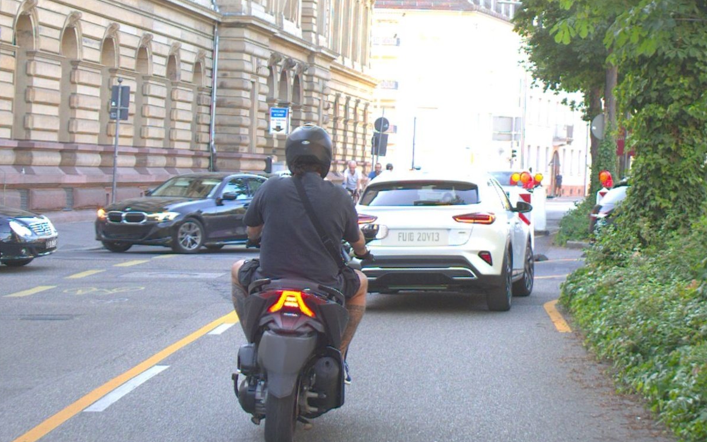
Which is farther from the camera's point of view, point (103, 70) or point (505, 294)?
point (103, 70)

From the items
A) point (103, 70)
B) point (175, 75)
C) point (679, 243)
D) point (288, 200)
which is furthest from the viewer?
point (175, 75)

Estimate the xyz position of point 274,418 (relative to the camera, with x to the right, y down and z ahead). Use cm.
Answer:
(-41, 100, 1035)

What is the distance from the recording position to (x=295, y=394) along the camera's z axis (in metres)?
10.1

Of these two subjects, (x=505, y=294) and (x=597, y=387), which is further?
(x=505, y=294)

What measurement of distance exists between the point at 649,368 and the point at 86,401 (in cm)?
381

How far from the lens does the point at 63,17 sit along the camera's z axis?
41.3 m

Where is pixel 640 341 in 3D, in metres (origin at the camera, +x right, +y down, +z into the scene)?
(2.15, 0.89, 15.18)

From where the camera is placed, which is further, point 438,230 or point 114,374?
point 438,230

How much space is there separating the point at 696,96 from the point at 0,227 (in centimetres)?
1150

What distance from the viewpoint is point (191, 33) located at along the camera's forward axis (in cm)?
5338

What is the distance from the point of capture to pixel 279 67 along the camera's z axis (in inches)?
2414

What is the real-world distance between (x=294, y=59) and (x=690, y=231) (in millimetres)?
45153

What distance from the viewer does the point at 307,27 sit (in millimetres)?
67697

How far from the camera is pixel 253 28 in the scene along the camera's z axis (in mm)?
58993

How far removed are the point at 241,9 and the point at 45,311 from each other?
1482 inches

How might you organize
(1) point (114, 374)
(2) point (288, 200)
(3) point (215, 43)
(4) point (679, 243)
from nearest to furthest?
1. (2) point (288, 200)
2. (1) point (114, 374)
3. (4) point (679, 243)
4. (3) point (215, 43)

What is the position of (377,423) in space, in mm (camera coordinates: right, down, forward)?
(140, 1168, 11739)

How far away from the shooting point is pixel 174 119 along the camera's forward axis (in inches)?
2053

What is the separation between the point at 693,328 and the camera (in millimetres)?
13757

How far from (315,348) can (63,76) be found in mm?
32240

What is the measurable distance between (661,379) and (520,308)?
7.89 metres

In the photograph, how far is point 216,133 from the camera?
57.9 meters
